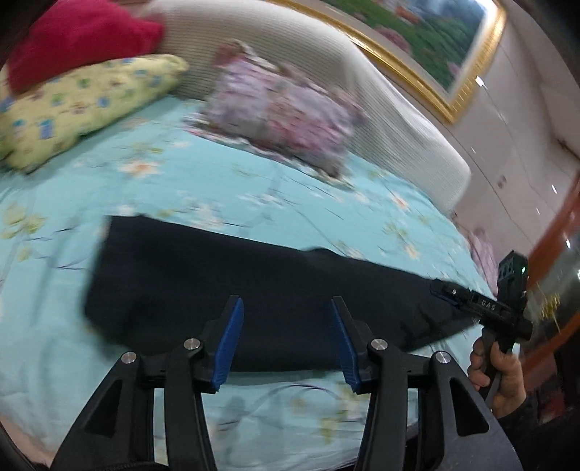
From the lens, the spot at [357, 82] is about 51 centimeters away.
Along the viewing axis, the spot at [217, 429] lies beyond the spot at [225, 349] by 5 centimeters.
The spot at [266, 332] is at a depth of 19 centimeters.
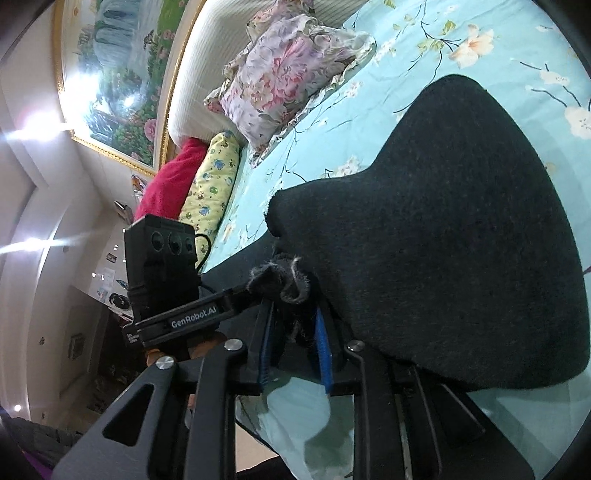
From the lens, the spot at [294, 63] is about 35 centimeters away.
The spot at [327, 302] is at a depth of 11 centimeters.
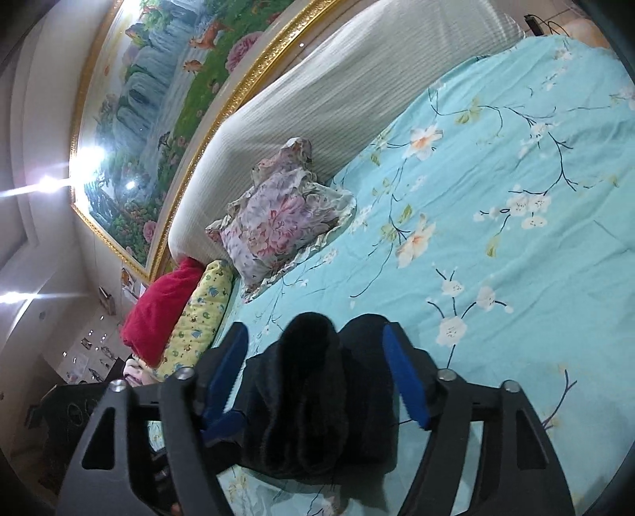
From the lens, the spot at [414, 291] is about 23 centimeters away.
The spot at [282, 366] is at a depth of 14 centimeters.
